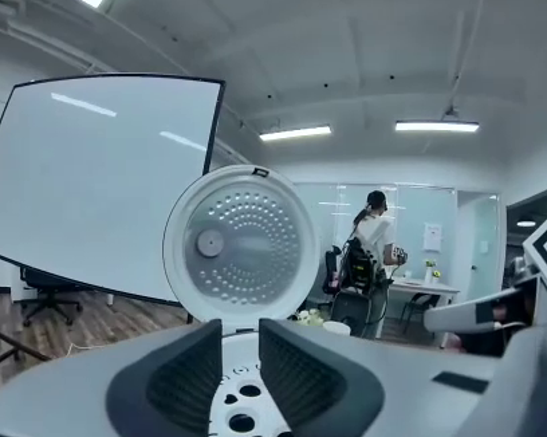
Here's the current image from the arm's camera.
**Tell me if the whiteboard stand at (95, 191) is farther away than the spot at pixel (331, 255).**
no

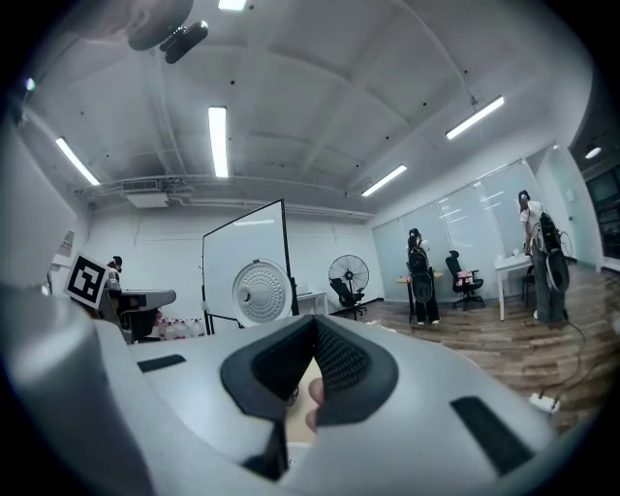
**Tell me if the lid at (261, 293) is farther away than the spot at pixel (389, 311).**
no

